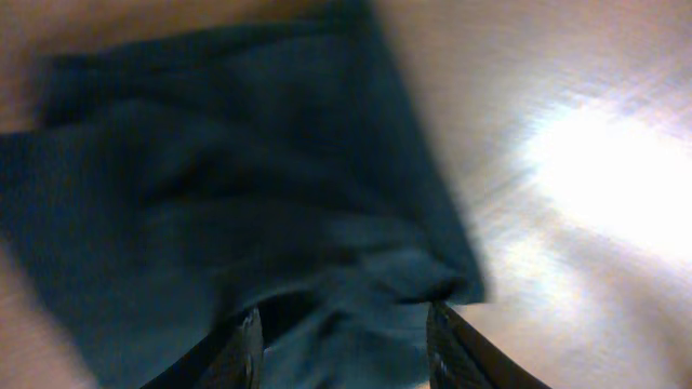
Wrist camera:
- EE-frame delta to the black fabric at [222, 187] (inches; count left and up and forward as positive): [2.2, 0.1, 3.0]
